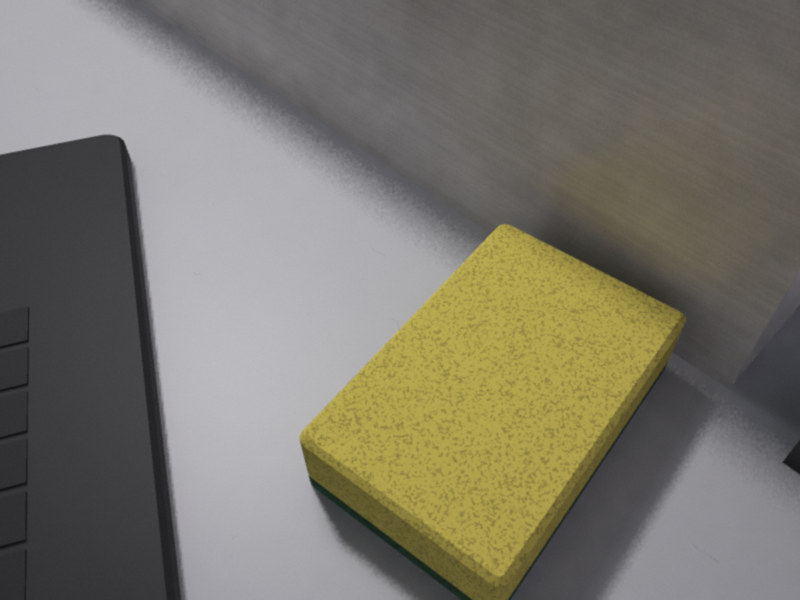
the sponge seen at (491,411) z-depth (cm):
22.9
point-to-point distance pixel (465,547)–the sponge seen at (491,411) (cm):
4.3
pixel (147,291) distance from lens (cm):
30.2
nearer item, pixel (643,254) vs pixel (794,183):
pixel (794,183)
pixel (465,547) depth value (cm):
20.4
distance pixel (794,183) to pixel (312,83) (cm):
21.8
